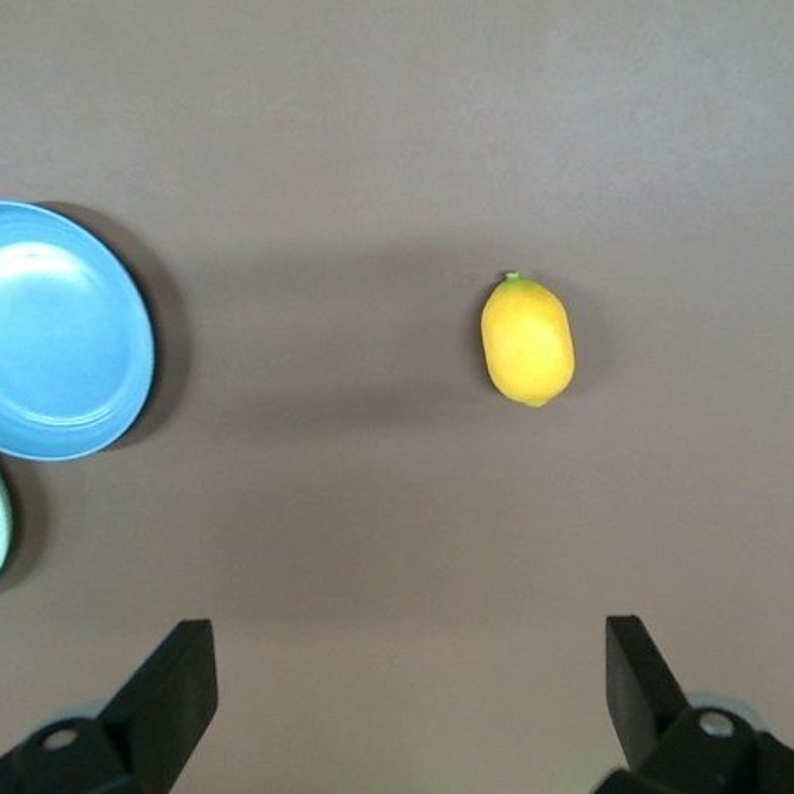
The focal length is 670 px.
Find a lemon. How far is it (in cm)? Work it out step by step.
Position in the image: (526, 329)
Opposite edges: (513, 271), (540, 405)
Apparent size = sqrt((540 - 513)^2 + (405 - 271)^2) = 137 px
True size: about 9.2 cm
Distance = focal length * true size / apparent size = 670 * 9.2 / 137 = 45.0 cm
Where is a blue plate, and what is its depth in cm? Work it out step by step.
Position in the image: (26, 322)
Opposite edges: (28, 205), (28, 458)
Apparent size = 458 - 205 = 253 px
True size: about 19.5 cm
Distance = focal length * true size / apparent size = 670 * 19.5 / 253 = 51.6 cm
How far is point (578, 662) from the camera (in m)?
0.566
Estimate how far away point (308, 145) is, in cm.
46.1
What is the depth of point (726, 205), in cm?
45.1
